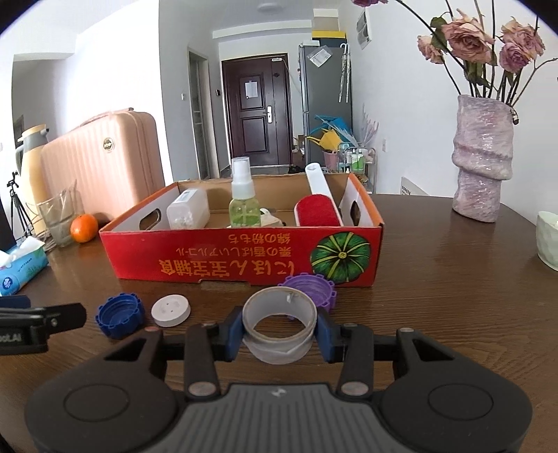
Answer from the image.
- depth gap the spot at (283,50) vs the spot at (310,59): 46.9 inches
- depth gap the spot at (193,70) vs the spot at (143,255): 103.9 inches
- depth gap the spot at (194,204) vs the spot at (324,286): 5.3 inches
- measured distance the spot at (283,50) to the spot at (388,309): 185.2 inches
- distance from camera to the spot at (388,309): 8.9 inches
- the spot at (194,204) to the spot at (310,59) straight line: 109.4 inches
